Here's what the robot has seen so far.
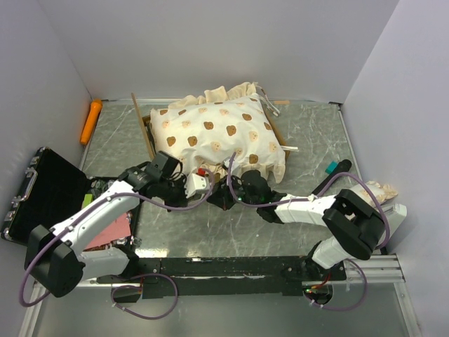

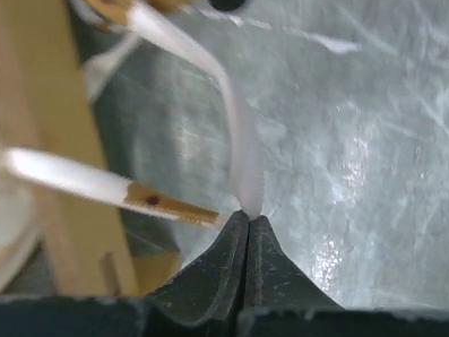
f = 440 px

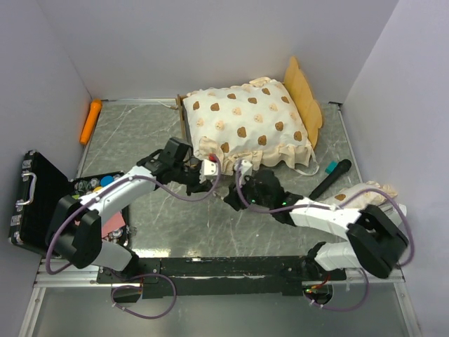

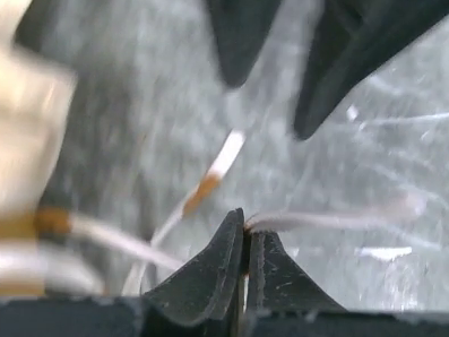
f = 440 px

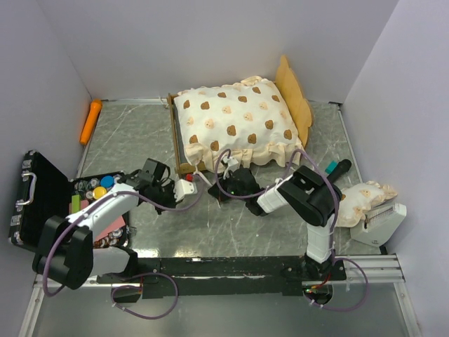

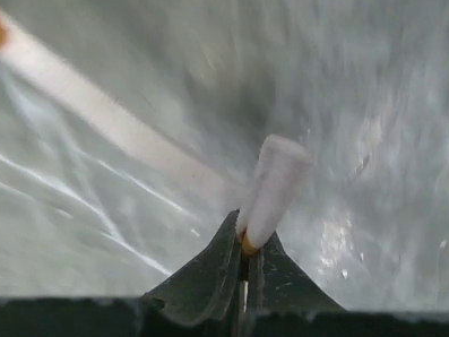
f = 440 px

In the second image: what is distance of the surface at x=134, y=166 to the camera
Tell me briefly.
It's 26.5 cm away.
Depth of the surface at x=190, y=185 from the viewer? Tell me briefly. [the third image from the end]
It's roughly 27.7 cm from the lens.
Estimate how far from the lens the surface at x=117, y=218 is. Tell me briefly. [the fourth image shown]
28.1 cm from the camera.
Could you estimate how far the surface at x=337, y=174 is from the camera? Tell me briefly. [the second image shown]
Somewhere near 25.3 cm.
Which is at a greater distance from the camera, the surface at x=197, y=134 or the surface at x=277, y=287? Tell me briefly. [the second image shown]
That would be the surface at x=197, y=134.
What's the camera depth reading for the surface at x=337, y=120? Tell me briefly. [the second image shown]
Somewhere near 24.6 cm.
